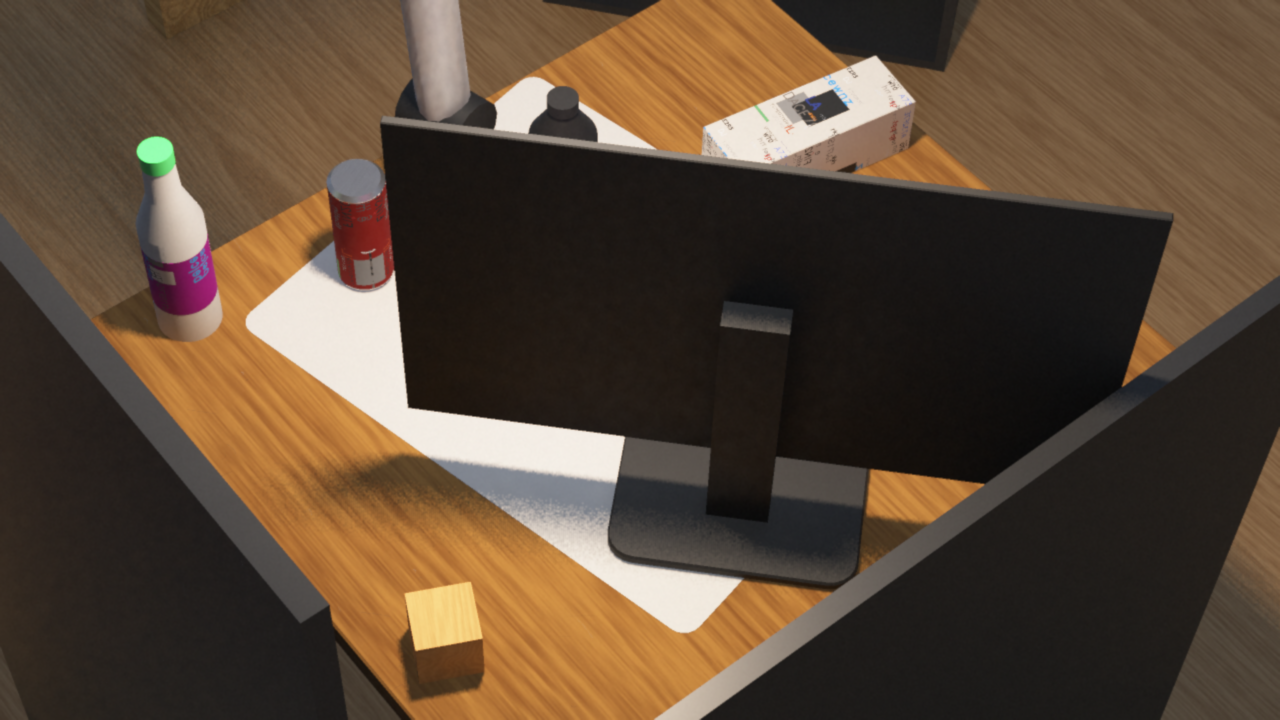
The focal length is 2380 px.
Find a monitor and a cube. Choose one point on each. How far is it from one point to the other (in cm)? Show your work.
Monitor: at (753, 328), depth ≈ 186.5 cm
Cube: at (445, 632), depth ≈ 195.2 cm
Gap in the image plane ≈ 35.2 cm
Depth gap = 195.2 - 186.5 = 8.7 cm
Distance = sqrt(gap in the image plane^2 + depth gap^2) = sqrt(35.2^2 + 8.7^2) = 36.3 cm
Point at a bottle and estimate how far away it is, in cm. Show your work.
Position in the image: (175, 249)
Edge pixels: (140, 246), (206, 231)
Apparent span = sqrt((206 - 140)^2 + (246 - 231)^2) = 68 px
Actual span ≈ 5.9 cm
Depth = focal length * actual span / apparent span = 2380 * 5.9 / 68 = 206.5 cm
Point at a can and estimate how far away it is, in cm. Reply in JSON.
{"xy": [360, 224], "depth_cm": 215.5}
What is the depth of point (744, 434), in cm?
197.7
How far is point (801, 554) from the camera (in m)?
2.058
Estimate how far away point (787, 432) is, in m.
2.012
